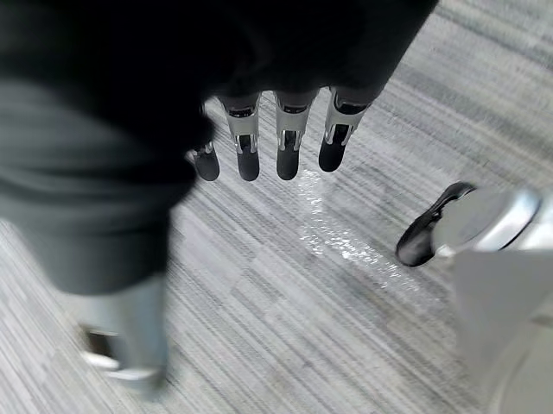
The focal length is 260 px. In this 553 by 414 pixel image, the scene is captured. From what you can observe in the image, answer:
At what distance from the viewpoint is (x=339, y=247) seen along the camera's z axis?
1.951 feet

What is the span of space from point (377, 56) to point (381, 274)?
22.53 inches

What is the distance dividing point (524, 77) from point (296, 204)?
54.0cm

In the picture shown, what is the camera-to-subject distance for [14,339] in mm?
920

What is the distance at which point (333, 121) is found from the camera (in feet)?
0.396

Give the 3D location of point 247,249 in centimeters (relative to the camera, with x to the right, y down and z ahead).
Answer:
(-5.1, 8.7, 66.1)

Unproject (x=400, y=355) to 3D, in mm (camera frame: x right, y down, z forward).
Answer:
(279, 295, 541)

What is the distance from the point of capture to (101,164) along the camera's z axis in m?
0.050

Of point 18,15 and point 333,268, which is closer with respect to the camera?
point 18,15

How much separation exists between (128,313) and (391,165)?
0.603 m

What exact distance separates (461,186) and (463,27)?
37.4 centimetres

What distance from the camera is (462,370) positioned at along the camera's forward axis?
1.658ft

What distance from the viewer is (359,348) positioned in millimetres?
563

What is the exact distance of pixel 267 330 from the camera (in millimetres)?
623

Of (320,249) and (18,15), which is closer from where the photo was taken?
(18,15)

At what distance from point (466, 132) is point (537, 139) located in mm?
128

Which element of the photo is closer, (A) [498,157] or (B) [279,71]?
(B) [279,71]

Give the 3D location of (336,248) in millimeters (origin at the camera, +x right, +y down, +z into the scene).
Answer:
(158, 76, 595)

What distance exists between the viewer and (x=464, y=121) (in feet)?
1.796

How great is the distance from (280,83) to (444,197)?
1.696 feet

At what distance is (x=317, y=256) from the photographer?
1.990 feet
